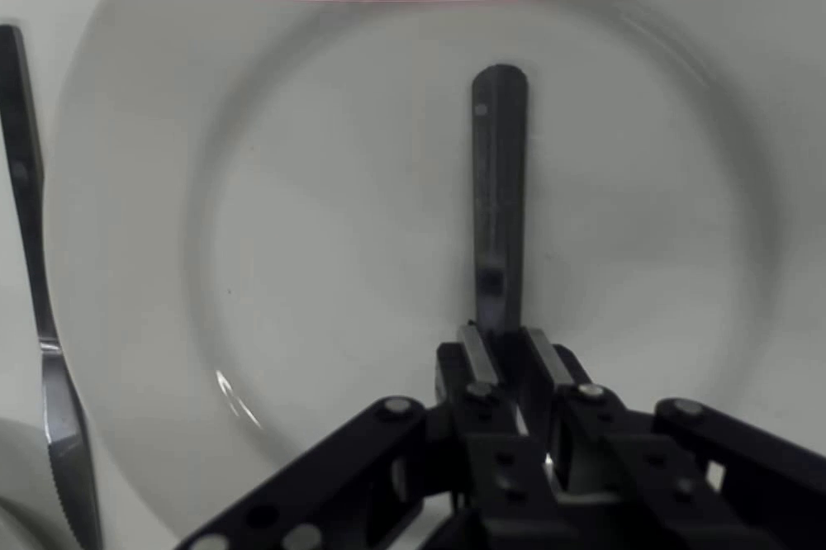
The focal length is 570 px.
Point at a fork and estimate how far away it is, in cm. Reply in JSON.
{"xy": [500, 190], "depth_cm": 16.5}
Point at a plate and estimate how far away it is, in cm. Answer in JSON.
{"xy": [127, 248], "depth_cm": 19.3}
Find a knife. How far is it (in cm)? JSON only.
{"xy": [25, 182], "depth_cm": 20.5}
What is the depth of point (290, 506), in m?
0.090
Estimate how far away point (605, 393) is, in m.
0.126
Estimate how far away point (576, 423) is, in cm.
11.6
